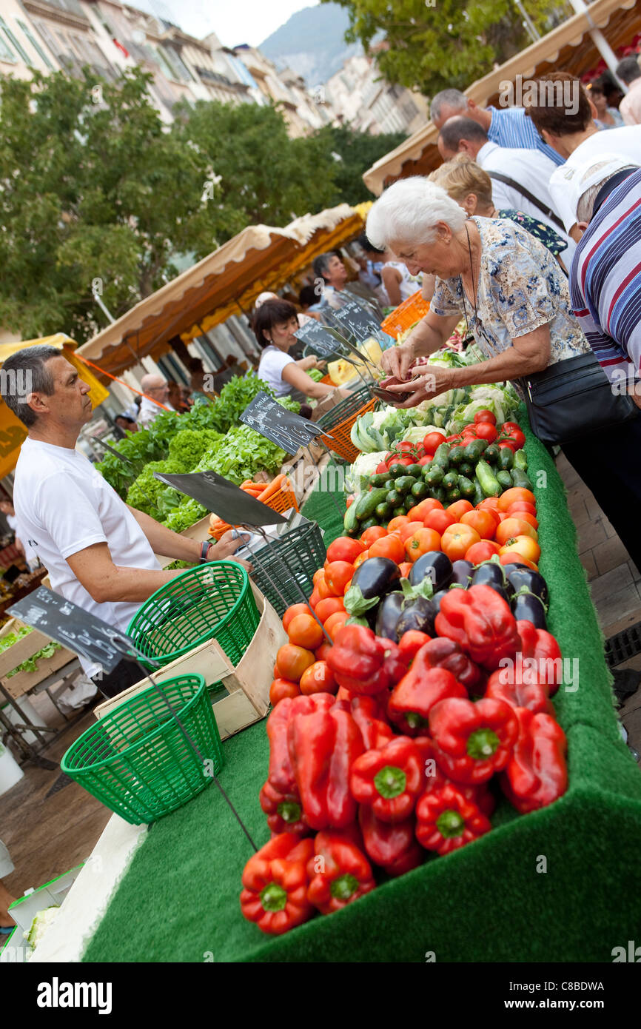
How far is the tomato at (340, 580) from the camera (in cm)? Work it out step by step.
Opposite edges: (339, 560), (339, 596)
Real size ~ 12.3 cm
Size in the image = 596 - 560 = 36 px
Focal length ~ 720 px
Distance from the camera = focal length * real size / size in the image = 720 * 12.3 / 36 = 246.0 cm
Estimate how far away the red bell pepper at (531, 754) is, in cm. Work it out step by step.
Opposite edges: (546, 714), (525, 814)
Real size ~ 19.9 cm
Size in the image = sqrt((546 - 525)**2 + (814 - 714)**2) = 102 px
Distance from the camera = focal length * real size / size in the image = 720 * 19.9 / 102 = 140.5 cm
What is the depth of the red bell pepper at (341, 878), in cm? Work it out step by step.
Opposite edges: (325, 833), (325, 914)
Real size ~ 16.7 cm
Size in the image = 914 - 833 = 81 px
Distance from the camera = focal length * real size / size in the image = 720 * 16.7 / 81 = 148.4 cm
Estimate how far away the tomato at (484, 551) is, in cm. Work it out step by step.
Opposite edges: (465, 560), (498, 544)
Real size ~ 11.4 cm
Size in the image = sqrt((498 - 465)**2 + (560 - 544)**2) = 37 px
Distance from the camera = focal length * real size / size in the image = 720 * 11.4 / 37 = 221.8 cm
